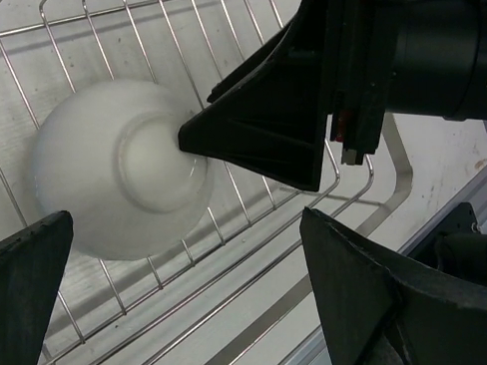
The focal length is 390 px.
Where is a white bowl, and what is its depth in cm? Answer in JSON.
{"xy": [110, 165], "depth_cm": 19.5}
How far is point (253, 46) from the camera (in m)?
0.38
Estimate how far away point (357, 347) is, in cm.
9.7
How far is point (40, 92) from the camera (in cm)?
26.9
